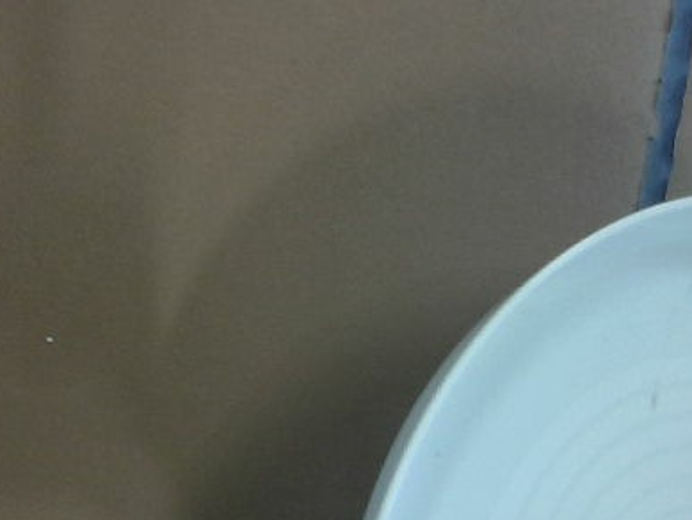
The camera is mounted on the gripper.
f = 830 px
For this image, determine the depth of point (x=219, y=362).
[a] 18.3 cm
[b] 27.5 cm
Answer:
a
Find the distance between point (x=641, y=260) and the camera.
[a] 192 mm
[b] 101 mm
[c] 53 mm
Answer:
a
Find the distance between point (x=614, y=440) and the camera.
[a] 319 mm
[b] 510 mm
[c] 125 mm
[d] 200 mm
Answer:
d
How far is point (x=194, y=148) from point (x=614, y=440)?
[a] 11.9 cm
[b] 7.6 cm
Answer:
a
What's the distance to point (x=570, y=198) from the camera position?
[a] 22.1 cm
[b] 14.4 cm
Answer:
a
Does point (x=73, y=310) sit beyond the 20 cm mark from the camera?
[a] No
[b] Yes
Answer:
a
